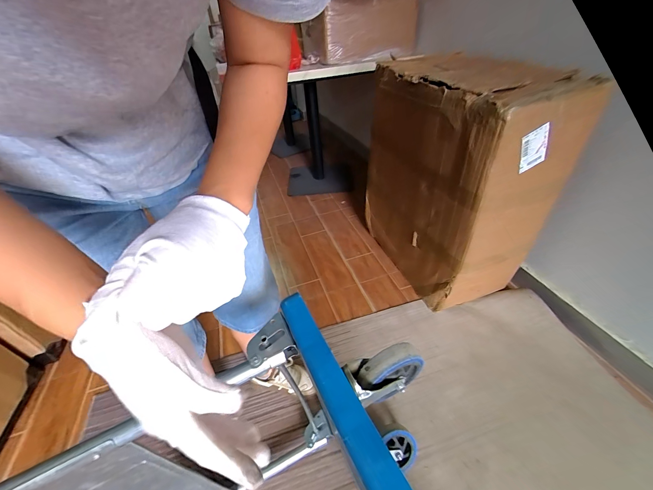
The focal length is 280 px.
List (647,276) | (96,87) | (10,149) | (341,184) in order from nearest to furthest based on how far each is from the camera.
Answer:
(96,87), (10,149), (647,276), (341,184)

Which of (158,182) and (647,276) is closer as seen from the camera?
(158,182)

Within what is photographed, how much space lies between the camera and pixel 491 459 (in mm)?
729

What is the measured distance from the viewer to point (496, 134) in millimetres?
585

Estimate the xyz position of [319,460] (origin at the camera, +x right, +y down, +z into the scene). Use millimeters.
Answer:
(-19, 581, 746)

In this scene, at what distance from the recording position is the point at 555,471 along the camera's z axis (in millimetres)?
705

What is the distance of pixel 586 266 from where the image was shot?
67.8 cm

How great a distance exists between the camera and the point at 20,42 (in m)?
0.145

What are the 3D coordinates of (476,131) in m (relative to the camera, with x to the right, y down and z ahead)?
(0.339, -0.255, 0.624)

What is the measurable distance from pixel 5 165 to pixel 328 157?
1.758m

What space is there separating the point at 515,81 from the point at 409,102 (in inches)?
10.30

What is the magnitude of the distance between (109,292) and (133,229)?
1.064ft

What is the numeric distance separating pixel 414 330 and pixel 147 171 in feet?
3.105

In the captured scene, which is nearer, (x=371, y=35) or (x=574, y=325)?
(x=574, y=325)

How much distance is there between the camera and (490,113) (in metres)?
0.586

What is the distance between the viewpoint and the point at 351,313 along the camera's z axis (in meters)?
1.078

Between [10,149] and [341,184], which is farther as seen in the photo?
[341,184]

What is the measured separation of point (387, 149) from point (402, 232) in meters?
0.319

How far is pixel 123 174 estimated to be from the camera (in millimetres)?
326

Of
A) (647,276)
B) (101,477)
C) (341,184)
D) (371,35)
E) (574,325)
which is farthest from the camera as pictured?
(341,184)

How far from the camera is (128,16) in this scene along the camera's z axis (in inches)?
5.93

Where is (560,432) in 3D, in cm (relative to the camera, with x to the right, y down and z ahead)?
(65.8, 52.7, 77.8)

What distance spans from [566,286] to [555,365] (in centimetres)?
28.4
